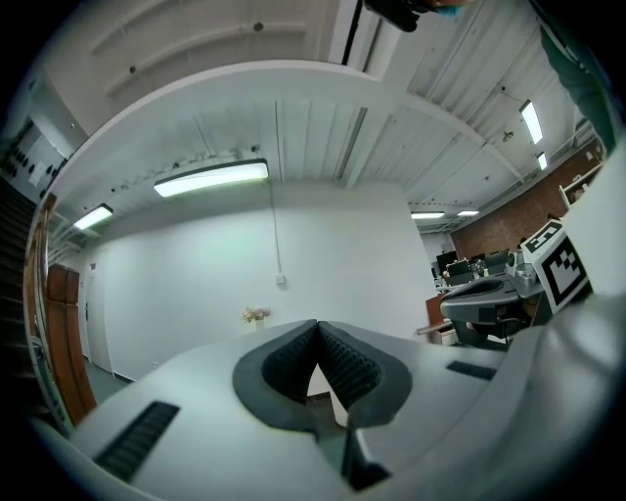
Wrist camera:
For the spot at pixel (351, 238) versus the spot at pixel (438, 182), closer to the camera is the spot at pixel (351, 238).
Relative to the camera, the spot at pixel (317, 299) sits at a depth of 1.5 meters.
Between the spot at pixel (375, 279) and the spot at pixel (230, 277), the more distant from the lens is the spot at pixel (375, 279).
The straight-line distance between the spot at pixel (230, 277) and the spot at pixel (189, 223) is 1.0 meters.
